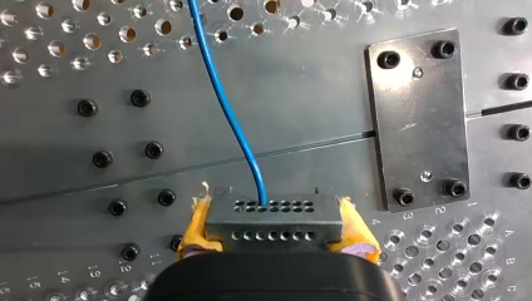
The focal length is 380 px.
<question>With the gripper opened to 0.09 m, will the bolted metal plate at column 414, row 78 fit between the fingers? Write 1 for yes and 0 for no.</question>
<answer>1</answer>
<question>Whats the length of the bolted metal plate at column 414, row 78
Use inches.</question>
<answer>3.9 in</answer>
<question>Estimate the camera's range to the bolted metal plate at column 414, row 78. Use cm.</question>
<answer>21.2 cm</answer>
